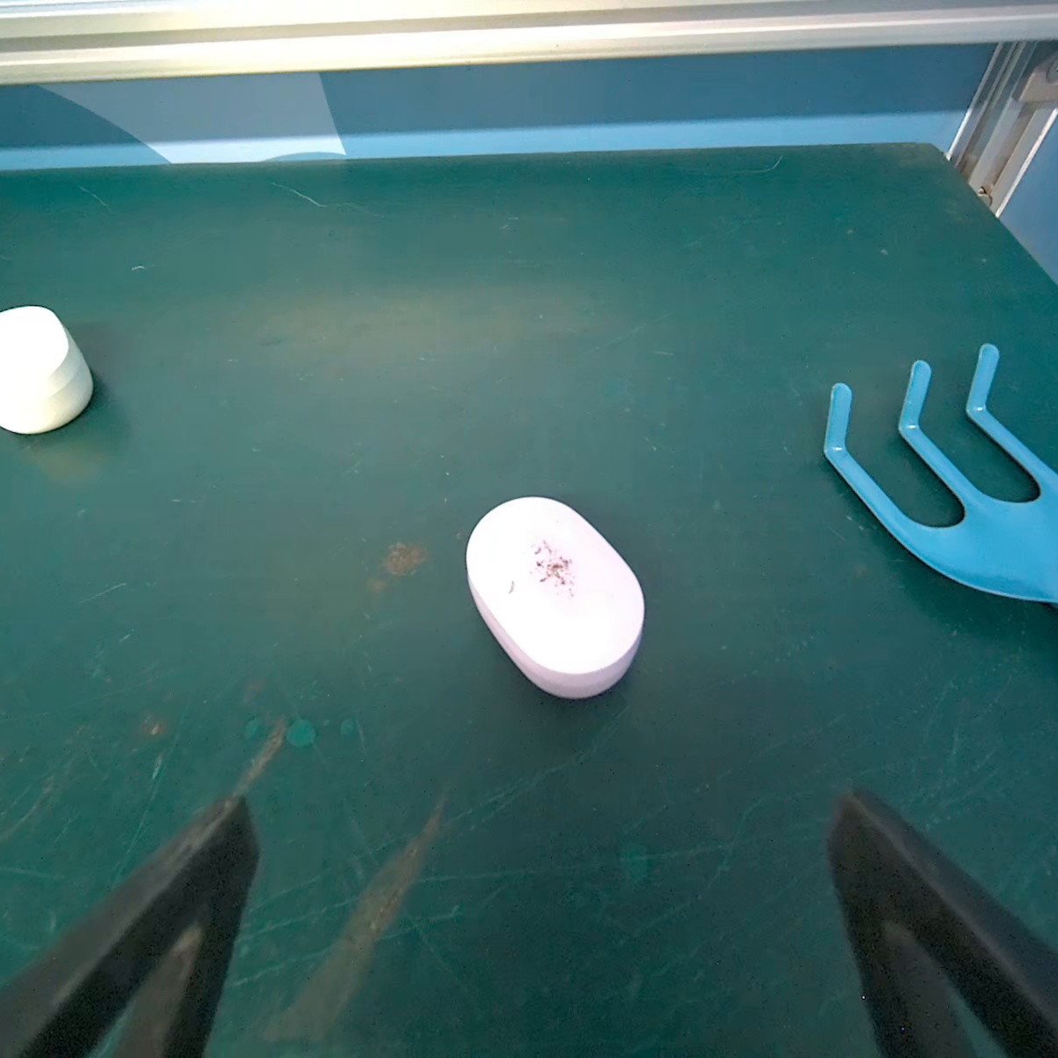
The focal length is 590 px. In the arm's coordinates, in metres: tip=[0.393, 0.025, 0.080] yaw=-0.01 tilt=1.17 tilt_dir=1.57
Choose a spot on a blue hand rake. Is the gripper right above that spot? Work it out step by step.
Blue hand rake: pixel (1002, 532)
Where the gripper would land: (528, 891)
Error right in the image ≈ 0.156 m
Error up in the image ≈ 0.089 m
Image right, in the arm's axes = (cos(yaw), sin(yaw)) = (cos(-0.01), sin(-0.01)) = (1.000, -0.010)
Image up, in the arm's axes = (-sin(yaw), cos(yaw)) = (0.010, 1.000)
Move = error right × image right + error up × image up = 0.156 × (1.000, -0.010) + 0.089 × (0.010, 1.000) = (0.157, 0.087) m
Target = tip + move = (0.393, 0.025) + (0.157, 0.087) = (0.550, 0.112) m
Length of the move = √(0.157² + 0.087²) = 0.179 m
Lined up (within 0.02 m)? 0.179 ≥ 0.02, so no
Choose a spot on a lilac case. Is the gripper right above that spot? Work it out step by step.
Lilac case: pixel (556, 596)
Where the gripper would land: (528, 891)
Error right in the image ≈ 0.009 m
Error up in the image ≈ 0.062 m
Image right, in the arm's axes = (cos(yaw), sin(yaw)) = (cos(-0.01), sin(-0.01)) = (1.000, -0.010)
Image up, in the arm's axes = (-sin(yaw), cos(yaw)) = (0.010, 1.000)
Move = error right × image right + error up × image up = 0.009 × (1.000, -0.010) + 0.062 × (0.010, 1.000) = (0.010, 0.062) m
Target = tip + move = (0.393, 0.025) + (0.010, 0.062) = (0.403, 0.087) m
Length of the move = √(0.010² + 0.062²) = 0.063 m
Lined up (within 0.02 m)? 0.063 ≥ 0.02, so no
